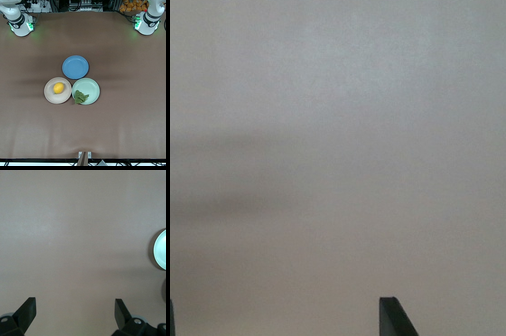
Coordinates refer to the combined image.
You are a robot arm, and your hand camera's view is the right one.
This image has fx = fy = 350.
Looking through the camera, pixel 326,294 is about 63.0 centimeters away.
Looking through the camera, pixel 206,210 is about 56.9 centimeters away.
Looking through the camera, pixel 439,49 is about 56.7 centimeters away.
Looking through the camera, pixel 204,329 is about 61.2 centimeters away.
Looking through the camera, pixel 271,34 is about 52.7 centimeters away.
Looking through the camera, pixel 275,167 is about 57.0 centimeters away.
